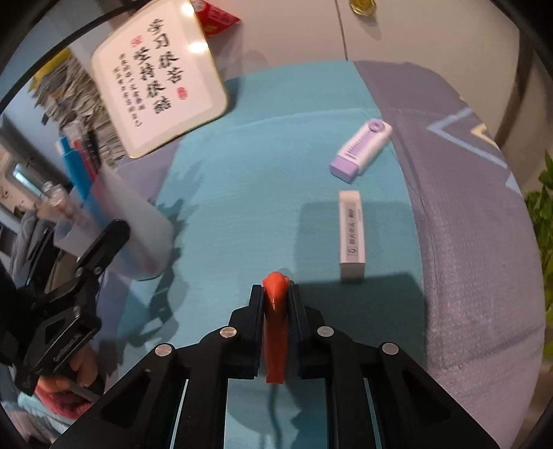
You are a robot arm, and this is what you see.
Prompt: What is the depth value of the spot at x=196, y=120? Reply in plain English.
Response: The spot at x=196, y=120 sits about 9.8 in away.

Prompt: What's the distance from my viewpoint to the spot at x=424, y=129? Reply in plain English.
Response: Depth: 6.2 in.

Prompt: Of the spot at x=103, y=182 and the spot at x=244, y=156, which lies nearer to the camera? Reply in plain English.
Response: The spot at x=103, y=182, by the look of it.

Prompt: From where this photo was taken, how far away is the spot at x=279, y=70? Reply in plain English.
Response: I'd say 11.3 in.

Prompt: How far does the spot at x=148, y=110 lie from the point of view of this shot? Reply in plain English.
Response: Approximately 9.1 in.

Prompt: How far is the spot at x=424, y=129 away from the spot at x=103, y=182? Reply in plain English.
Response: About 11.2 in, straight-line.

